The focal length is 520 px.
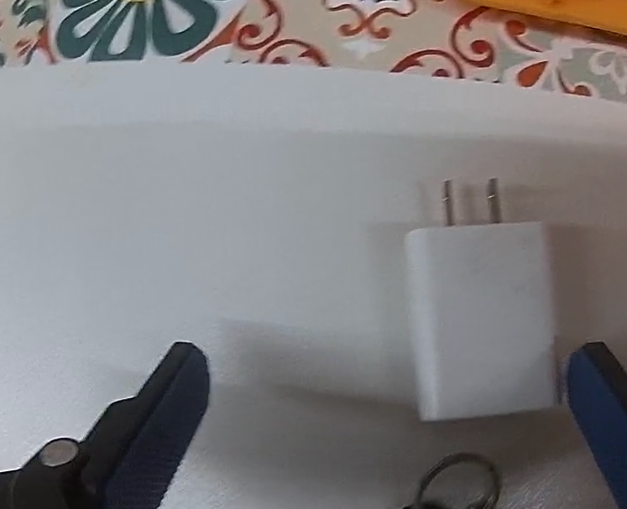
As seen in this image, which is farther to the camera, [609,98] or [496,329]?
[609,98]

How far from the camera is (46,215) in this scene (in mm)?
161

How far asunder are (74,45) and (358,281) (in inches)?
5.74

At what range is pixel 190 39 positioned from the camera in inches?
6.74

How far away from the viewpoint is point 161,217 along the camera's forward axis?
155 mm

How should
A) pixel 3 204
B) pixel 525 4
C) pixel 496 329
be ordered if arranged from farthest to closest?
pixel 3 204
pixel 525 4
pixel 496 329

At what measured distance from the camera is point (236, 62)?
16.6cm

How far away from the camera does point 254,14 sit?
170mm

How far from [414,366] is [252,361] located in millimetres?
44

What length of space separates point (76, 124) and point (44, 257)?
49mm

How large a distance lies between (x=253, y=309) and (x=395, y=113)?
7.3 cm

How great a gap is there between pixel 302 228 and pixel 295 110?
0.128 ft

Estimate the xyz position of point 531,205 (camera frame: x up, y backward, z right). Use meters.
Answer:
(0.014, -0.142, 0.064)

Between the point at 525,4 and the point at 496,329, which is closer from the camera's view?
the point at 496,329

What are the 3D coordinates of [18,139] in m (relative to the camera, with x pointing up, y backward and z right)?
(0.041, -0.171, -0.114)

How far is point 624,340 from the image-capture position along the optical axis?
0.422 ft

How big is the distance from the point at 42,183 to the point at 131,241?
0.151 feet

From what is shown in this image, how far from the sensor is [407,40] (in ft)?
0.526

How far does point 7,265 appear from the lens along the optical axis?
0.159 metres

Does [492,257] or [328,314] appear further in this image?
[328,314]

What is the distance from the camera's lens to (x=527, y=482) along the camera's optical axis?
0.124m

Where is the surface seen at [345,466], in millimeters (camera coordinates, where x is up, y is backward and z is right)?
(-58, -132, 7)

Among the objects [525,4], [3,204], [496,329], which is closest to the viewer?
[496,329]
